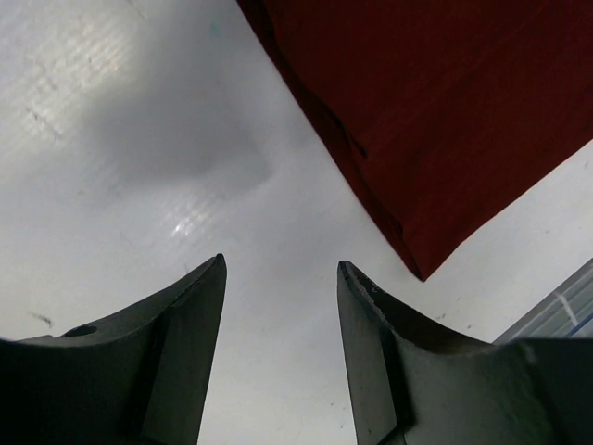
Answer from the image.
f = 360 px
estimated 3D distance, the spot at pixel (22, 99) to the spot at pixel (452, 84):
216 mm
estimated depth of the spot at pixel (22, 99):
152 mm
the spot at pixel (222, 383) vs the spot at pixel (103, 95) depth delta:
98 mm
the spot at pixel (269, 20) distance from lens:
165 mm
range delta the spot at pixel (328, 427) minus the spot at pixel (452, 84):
113 mm
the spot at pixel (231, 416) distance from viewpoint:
276 mm
